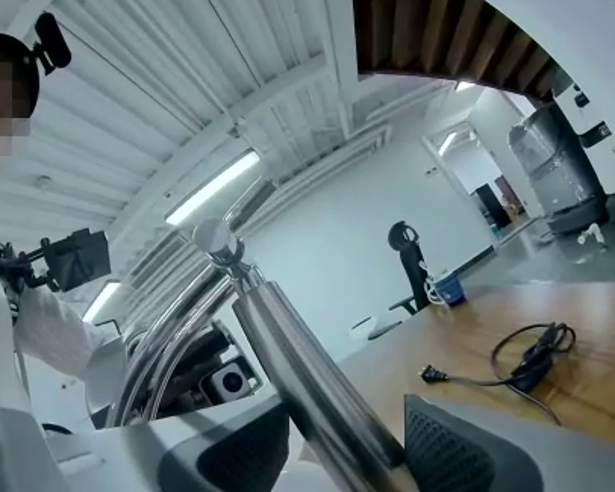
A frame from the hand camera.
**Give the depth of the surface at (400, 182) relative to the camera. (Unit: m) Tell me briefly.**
About 3.07 meters.

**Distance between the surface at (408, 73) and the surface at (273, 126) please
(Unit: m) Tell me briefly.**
1.49 meters

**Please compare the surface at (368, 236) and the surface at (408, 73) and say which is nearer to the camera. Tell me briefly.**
The surface at (408, 73) is closer to the camera.

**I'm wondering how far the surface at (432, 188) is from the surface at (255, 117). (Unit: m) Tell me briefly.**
It's about 2.45 meters.

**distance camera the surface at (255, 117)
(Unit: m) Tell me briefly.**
Around 1.99 meters.

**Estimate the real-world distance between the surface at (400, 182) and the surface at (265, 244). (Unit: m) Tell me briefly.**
About 2.17 meters.

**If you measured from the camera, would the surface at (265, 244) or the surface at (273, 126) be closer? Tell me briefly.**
Pretty sure it's the surface at (273, 126).

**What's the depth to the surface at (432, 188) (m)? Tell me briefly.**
Close to 2.94 meters.

